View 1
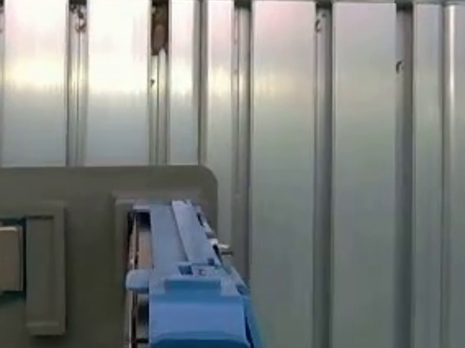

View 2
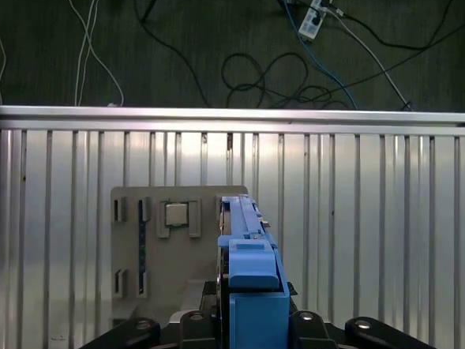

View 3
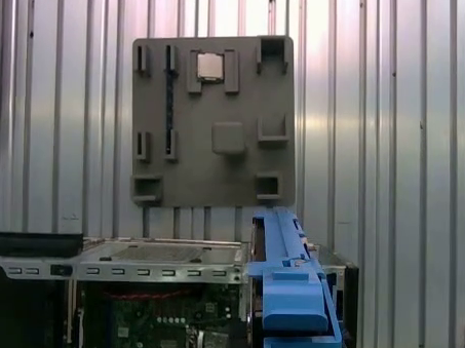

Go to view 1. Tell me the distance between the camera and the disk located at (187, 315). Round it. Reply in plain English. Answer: Approximately 12 cm.
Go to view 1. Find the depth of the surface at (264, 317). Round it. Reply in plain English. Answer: Approximately 32 cm.
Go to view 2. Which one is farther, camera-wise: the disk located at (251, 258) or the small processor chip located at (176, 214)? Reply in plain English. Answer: I think the small processor chip.
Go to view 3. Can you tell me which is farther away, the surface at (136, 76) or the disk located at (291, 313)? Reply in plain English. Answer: The surface at (136, 76) sits farther back.
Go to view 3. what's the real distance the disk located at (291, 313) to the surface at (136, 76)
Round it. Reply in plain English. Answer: About 47 cm, straight-line.
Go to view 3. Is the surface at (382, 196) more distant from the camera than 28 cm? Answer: yes
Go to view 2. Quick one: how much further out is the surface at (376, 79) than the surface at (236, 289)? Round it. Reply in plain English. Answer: The surface at (376, 79) is farther by 125 cm.
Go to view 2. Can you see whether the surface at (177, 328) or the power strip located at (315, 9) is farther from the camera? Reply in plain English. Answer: The power strip located at (315, 9), I'd say.
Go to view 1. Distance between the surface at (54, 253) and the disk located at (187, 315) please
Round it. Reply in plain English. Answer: Close to 19 cm.
